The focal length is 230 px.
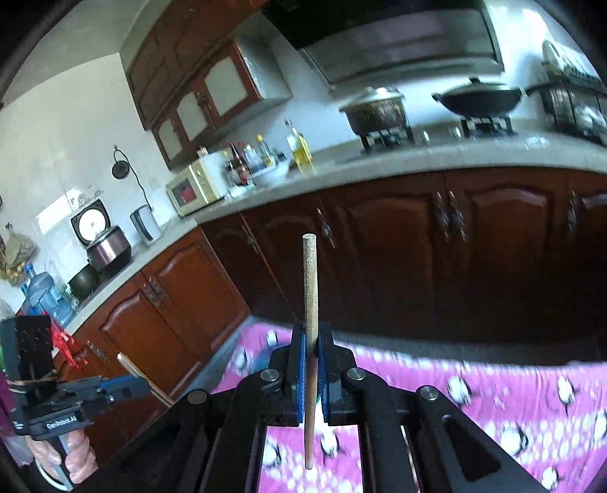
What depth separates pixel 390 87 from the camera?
776mm

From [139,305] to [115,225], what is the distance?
43.6cm

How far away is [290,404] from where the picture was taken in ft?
0.23

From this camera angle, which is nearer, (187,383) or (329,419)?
(329,419)

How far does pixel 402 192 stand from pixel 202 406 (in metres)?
0.66

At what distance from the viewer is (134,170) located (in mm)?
1231

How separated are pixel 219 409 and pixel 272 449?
1.173 feet

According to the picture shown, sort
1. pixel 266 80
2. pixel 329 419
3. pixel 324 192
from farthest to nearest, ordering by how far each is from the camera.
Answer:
pixel 266 80 > pixel 324 192 > pixel 329 419

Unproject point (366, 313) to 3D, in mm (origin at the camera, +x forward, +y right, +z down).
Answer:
(963, 258, 187)

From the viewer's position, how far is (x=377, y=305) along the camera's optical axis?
0.90 meters

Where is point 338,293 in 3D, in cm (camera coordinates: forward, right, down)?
(97.6, 13.6, 10.0)

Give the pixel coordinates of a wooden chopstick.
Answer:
[310, 288]

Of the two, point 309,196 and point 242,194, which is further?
point 242,194

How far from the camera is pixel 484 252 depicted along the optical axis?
0.54 m

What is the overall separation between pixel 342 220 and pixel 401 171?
262mm

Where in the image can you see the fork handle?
(129, 365)

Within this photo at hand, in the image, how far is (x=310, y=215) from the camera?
795mm

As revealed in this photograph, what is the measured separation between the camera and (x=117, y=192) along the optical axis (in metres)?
1.15

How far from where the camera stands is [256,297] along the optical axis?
53.04 inches
